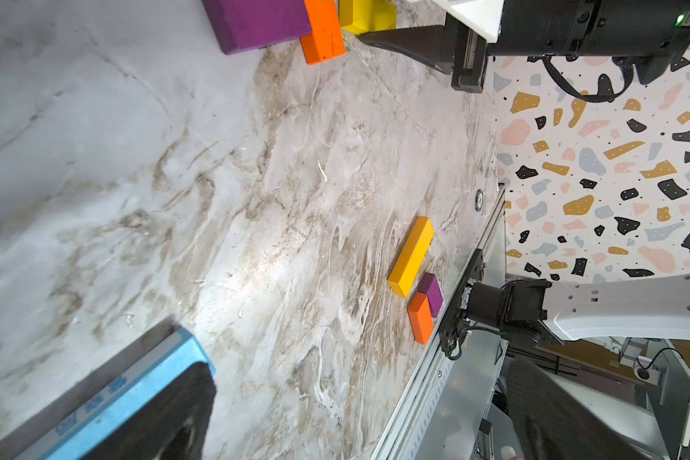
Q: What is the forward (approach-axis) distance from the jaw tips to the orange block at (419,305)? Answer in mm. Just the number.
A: 215
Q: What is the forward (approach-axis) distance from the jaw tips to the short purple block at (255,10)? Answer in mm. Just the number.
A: 126
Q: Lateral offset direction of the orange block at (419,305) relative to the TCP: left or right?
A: right
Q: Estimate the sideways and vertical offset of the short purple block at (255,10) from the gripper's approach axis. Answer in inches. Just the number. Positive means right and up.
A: -2.2, 4.1
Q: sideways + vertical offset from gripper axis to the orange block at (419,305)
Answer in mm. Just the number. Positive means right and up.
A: 75, -181
